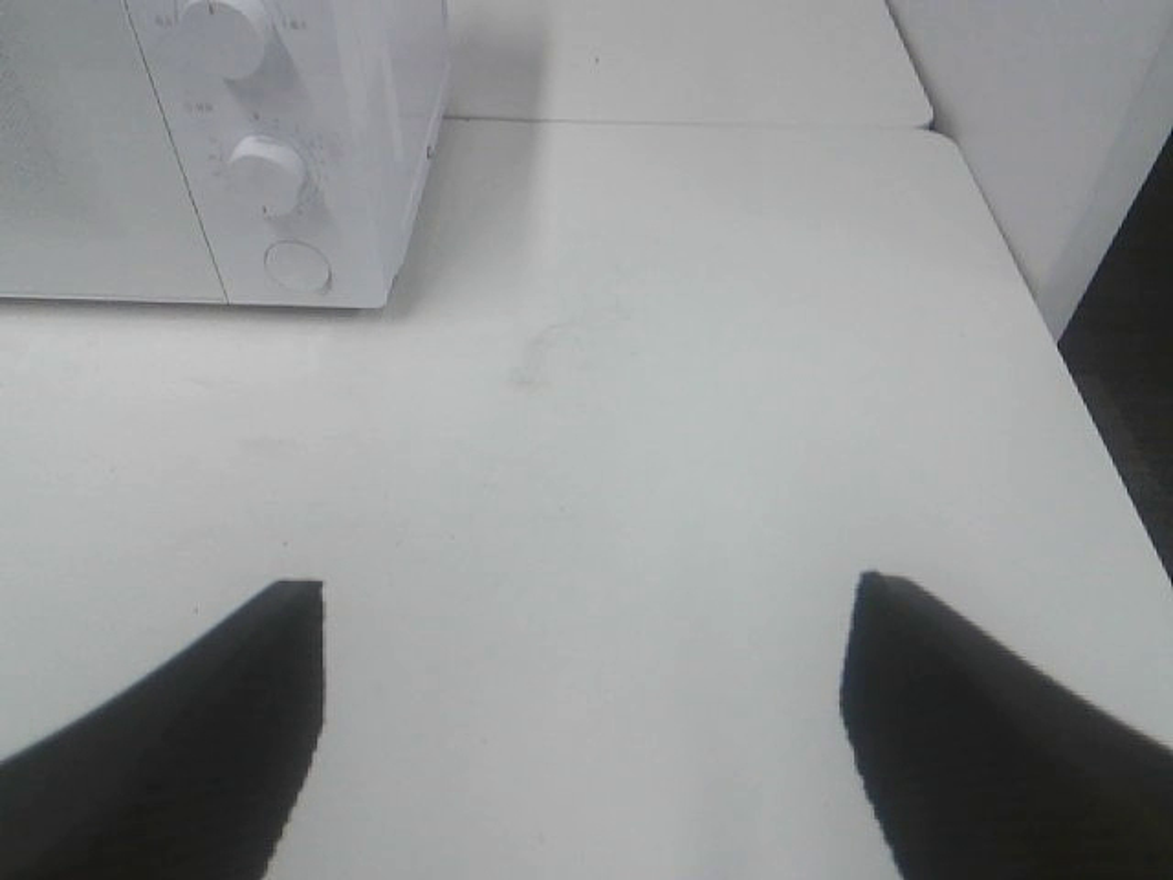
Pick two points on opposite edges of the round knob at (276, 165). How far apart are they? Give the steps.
Physical span ≈ 3.3 cm
Edges: (248, 197), (292, 148)
Span in pixels = √((292 - 248)² + (197 - 148)²) = 66 px
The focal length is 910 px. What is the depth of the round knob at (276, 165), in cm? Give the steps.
Depth = focal length × physical span / span in pixels = 910 × 3.3 / 66 = 45.5 cm
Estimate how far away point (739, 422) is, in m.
0.495
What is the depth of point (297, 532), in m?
0.439
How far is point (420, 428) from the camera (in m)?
0.488
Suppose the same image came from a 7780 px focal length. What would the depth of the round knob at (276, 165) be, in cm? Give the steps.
Depth = focal length × physical span / span in pixels = 7780 × 3.3 / 66 = 389.0 cm
